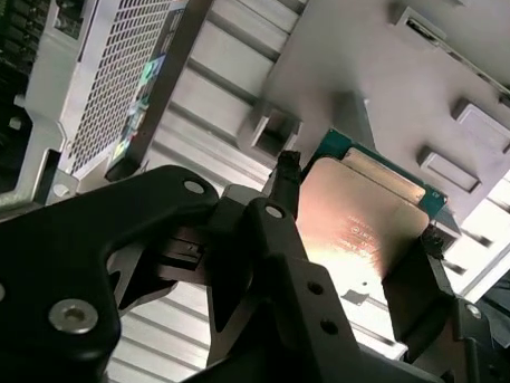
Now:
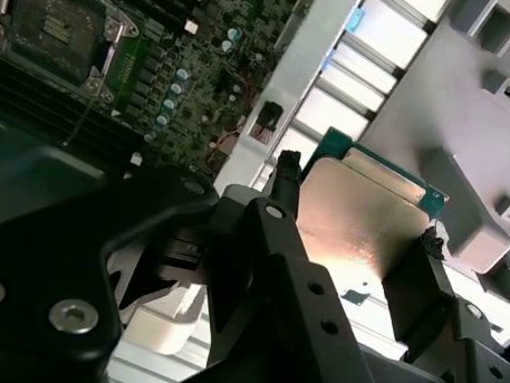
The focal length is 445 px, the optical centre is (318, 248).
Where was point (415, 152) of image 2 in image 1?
[326, 98]
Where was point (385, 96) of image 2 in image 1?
[287, 34]
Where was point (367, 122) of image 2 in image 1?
[271, 63]
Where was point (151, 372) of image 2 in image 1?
hidden
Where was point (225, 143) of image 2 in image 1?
hidden
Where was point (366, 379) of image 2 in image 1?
on the gripper
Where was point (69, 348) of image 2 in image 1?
on the gripper
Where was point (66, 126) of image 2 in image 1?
out of view
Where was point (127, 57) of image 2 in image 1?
out of view
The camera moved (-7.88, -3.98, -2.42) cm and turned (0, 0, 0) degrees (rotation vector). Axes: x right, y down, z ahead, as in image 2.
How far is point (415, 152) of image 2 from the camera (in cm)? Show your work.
Match in image 1: (326, 98)
Lens distortion: small
With the camera's turn undone = (326, 98) rotated by (0, 0, 0) degrees = (326, 98)
Shift in x = 326 - 415 = -89 px
Pixels from centre = 326 - 318 = 8 px
Depth = (focal length * move right - pixels from centre * move ahead) / shift = (445 * (-7.88) - 8 * (-2.42)) / (-89) = (-3506.6 - (-19.36)) / (-89) = -3487.24 / (-89) = 39.2 cm
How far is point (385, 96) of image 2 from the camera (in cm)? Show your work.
Match in image 1: (287, 34)
Lens distortion: small
With the camera's turn undone = (287, 34) rotated by (0, 0, 0) degrees = (287, 34)
Shift in x = 287 - 385 = -98 px
Pixels from centre = 287 - 318 = -31 px
Depth = (focal length * move right - pixels from centre * move ahead) / shift = (445 * (-7.88) - (-31) * (-2.42)) / (-98) = (-3506.6 - 75.02) / (-98) = -3581.62 / (-98) = 36.5 cm
